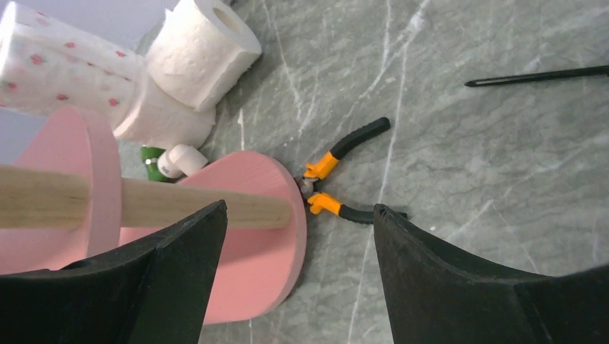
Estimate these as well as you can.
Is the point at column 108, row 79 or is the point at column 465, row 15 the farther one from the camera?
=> The point at column 108, row 79.
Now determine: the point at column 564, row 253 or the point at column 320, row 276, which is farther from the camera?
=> The point at column 320, row 276.
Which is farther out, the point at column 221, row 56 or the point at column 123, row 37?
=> The point at column 123, row 37.
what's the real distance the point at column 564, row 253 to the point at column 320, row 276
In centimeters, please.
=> 18.8 centimeters.
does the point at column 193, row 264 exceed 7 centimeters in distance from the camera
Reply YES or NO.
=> YES.
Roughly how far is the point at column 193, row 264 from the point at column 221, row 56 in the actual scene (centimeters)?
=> 29.5 centimeters.
